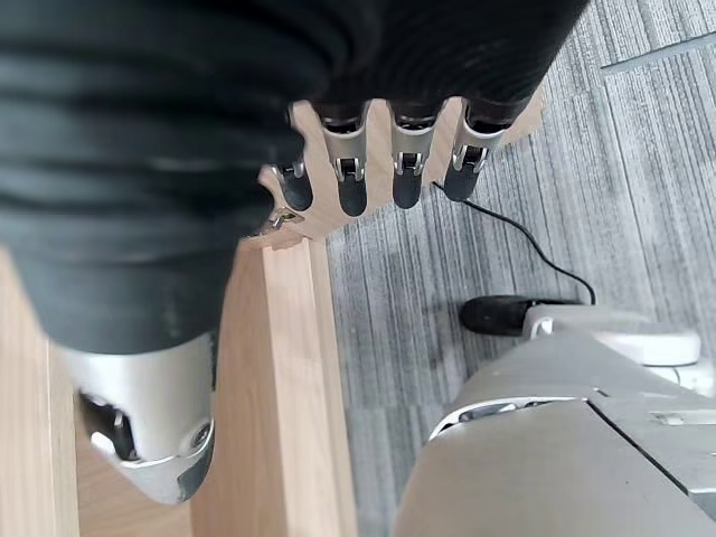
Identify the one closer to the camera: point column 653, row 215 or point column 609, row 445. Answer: point column 609, row 445
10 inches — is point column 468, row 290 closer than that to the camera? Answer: Nope
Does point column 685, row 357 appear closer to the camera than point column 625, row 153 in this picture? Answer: Yep
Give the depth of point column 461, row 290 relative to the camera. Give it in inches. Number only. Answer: 24.1
